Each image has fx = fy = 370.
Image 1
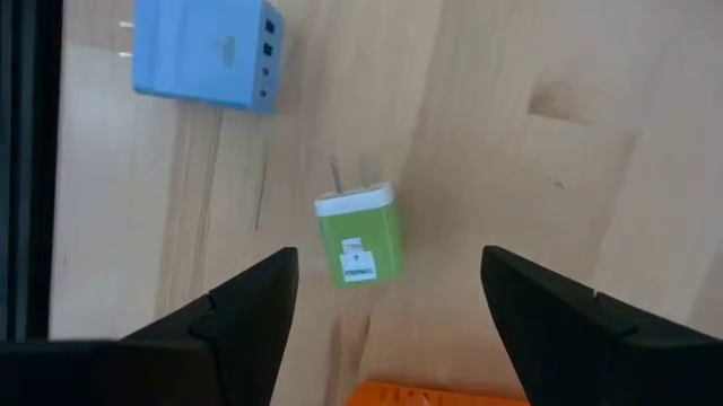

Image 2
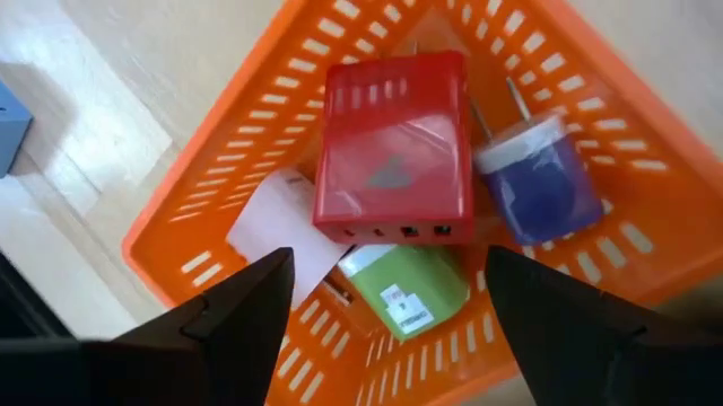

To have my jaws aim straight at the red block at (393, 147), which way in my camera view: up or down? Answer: up
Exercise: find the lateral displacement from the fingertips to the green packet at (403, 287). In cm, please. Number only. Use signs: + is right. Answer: +0.5
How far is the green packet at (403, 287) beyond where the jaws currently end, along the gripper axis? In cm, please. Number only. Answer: 1.6
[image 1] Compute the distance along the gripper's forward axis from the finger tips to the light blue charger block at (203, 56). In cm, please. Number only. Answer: 6.3
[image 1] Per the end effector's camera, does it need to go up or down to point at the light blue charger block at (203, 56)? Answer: up
